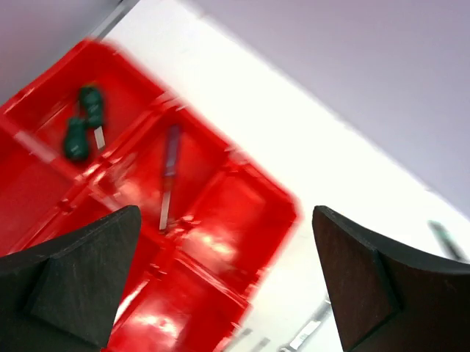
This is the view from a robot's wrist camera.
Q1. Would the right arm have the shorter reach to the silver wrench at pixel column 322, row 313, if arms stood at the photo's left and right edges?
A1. Yes

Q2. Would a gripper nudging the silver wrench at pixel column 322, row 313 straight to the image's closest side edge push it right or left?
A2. Right

